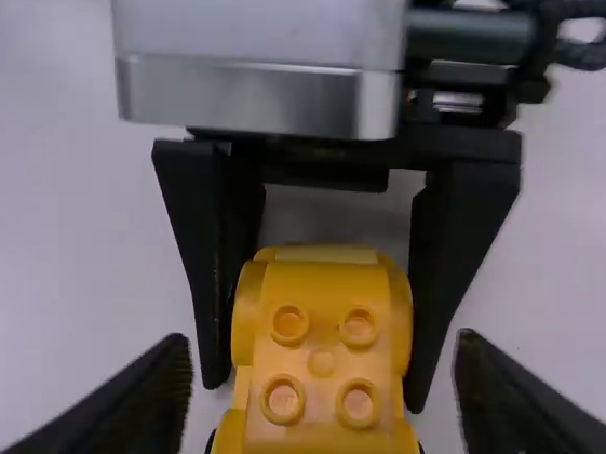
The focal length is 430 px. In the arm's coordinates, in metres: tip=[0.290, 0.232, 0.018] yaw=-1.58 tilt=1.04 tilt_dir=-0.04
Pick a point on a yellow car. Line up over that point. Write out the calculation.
Yellow car: at (322, 363)
Where the gripper would land: (321, 355)
Offset right in the image ~ 0.000 m
Offset up in the image ~ -0.002 m
Image right, in the arm's axes = (cos(yaw), sin(yaw)) = (cos(-1.58), sin(-1.58)) = (-0.009, -1.000)
Image up, in the arm's axes = (-sin(yaw), cos(yaw)) = (1.000, -0.009)
Move = offset right * image right + offset up * image up = 0.000 * (-0.009, -1.000) + (-0.002) * (1.000, -0.009) = (-0.002, 0.000) m
Target = tip + move = (0.290, 0.232) + (-0.002, 0.000) = (0.288, 0.232) m
Length of the move = sqrt((-0.002)**2 + 0.000**2) = 0.002 m
Lined up before the move (within 0.02 m)? 0.002 < 0.02, so yes
